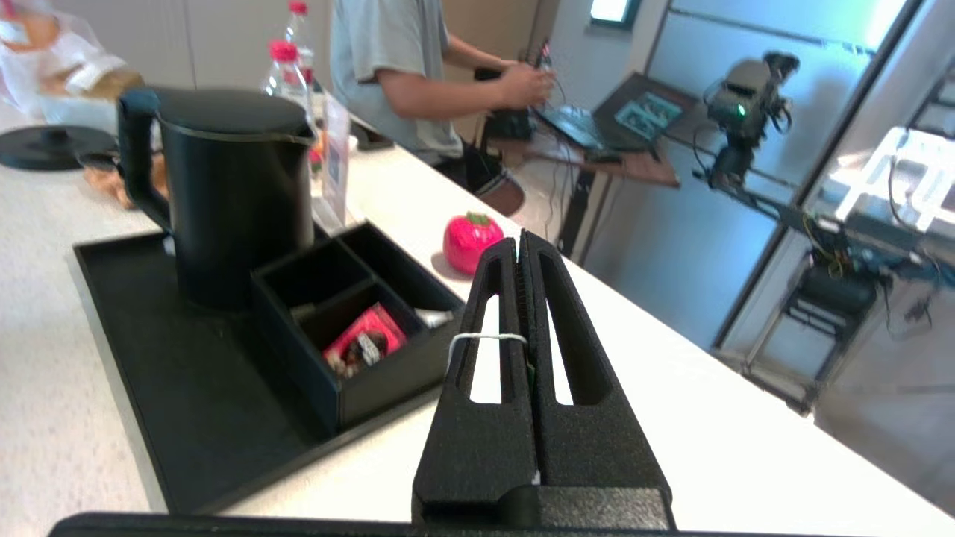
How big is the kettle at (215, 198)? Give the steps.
Physical span ≈ 20.5 cm
Edges: (215, 89), (215, 309)
Apparent span = 309 − 89 = 220 px
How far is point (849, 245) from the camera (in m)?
0.926
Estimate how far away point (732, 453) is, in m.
0.420
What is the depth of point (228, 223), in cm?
41.8
